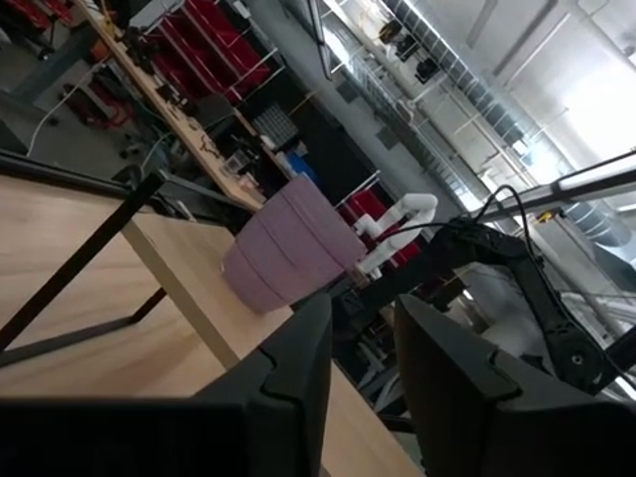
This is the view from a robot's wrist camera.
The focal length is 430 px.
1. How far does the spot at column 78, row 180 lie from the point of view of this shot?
59 centimetres
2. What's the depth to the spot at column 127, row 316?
47 centimetres
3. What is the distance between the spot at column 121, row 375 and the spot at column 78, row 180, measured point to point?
32 centimetres
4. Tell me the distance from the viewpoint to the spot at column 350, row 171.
450 centimetres
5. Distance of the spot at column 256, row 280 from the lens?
34 centimetres
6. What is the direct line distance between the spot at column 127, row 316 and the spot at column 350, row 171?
414 centimetres
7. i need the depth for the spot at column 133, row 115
354 centimetres
